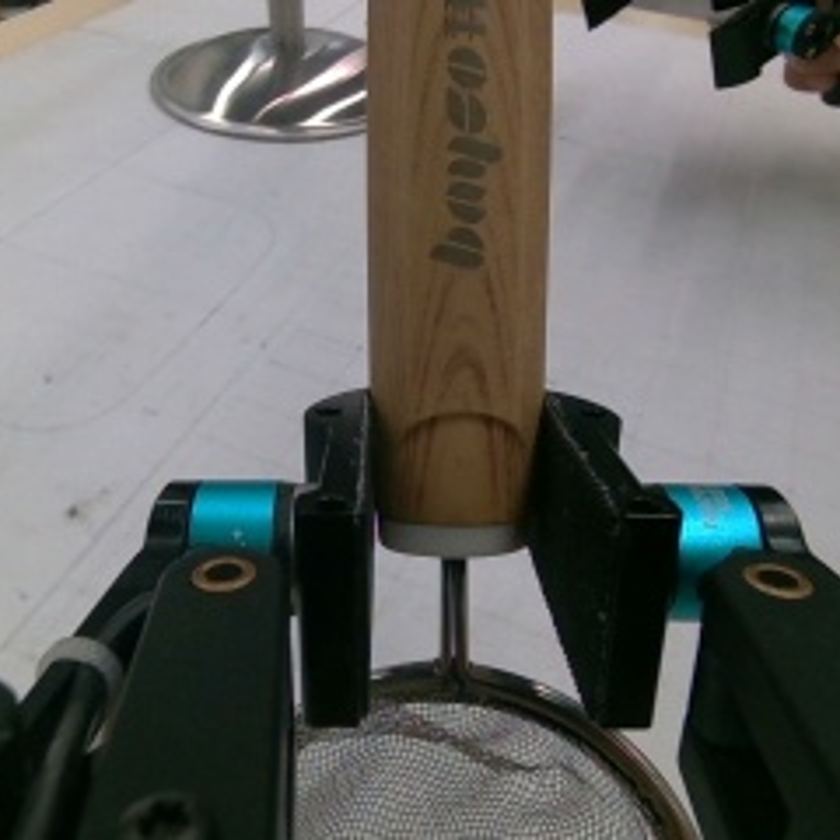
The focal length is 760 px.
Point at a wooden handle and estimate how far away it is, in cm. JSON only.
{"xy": [456, 50], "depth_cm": 9.2}
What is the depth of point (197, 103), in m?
0.390
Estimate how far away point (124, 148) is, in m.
0.363
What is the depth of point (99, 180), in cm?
34.1
